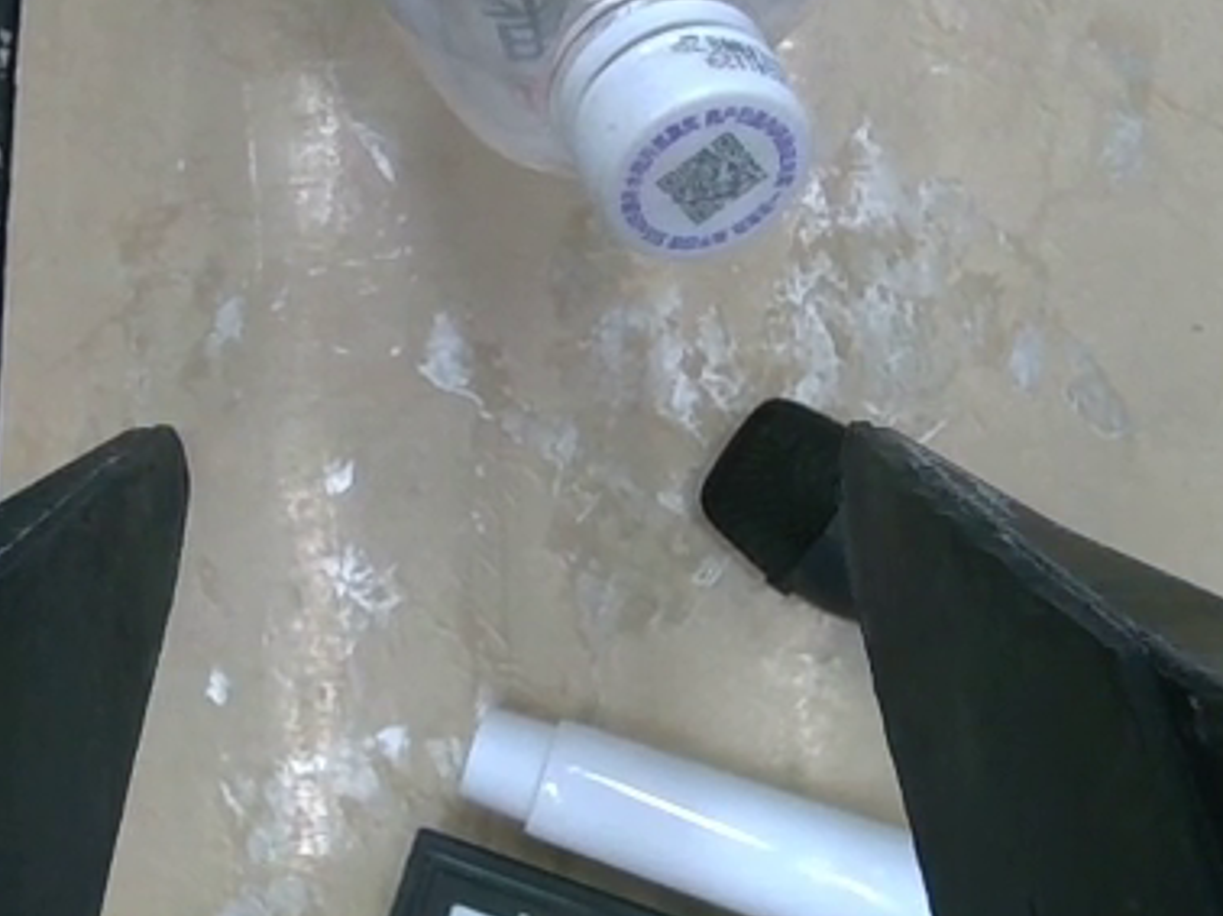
Operator: To keep a napkin apart from the white tube, which side of the photo, left or right, should it be placed on? Return JSON.
Robot: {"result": "left"}
Operator: If the centre marker had to be moved to sit on the white tube, should the marker go left or right? Return JSON.
Robot: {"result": "right"}
